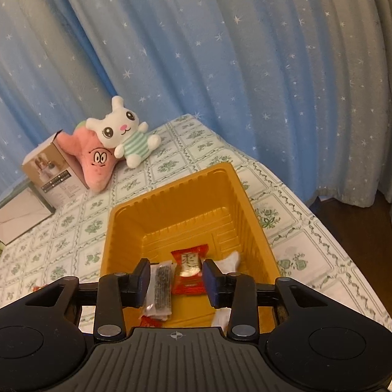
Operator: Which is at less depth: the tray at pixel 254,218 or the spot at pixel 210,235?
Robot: tray at pixel 254,218
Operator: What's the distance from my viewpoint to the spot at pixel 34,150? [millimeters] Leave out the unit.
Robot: 563
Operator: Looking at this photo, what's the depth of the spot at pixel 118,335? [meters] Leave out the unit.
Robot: 0.052
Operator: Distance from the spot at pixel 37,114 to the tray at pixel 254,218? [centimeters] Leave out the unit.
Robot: 90.2
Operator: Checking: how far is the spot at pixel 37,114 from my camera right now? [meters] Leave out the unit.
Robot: 0.716
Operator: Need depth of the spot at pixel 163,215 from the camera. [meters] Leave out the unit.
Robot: 0.386
